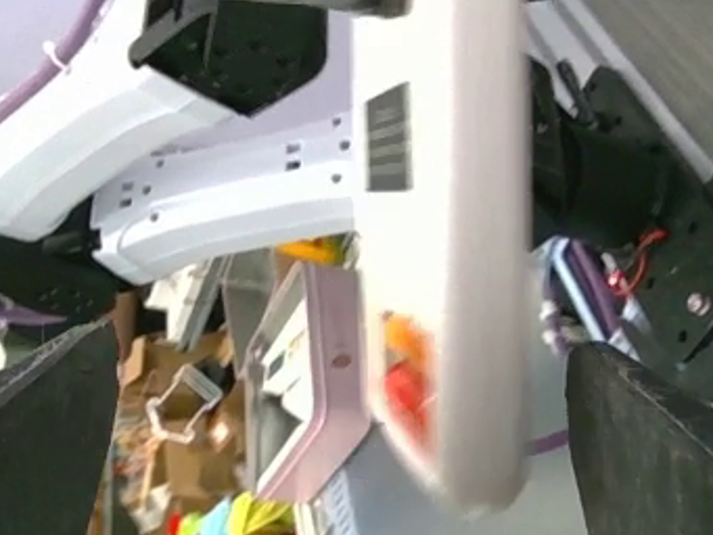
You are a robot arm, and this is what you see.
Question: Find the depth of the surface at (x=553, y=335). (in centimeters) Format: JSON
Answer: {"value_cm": 56.7}

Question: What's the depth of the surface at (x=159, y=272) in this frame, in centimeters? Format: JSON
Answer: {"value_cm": 52.2}

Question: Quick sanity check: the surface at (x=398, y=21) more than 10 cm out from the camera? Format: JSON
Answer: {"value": true}

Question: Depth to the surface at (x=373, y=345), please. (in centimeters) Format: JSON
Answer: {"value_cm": 16.7}

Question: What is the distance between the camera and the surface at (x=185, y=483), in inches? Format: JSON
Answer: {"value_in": 135.7}

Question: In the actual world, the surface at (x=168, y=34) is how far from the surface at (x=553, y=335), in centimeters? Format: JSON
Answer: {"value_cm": 32.9}

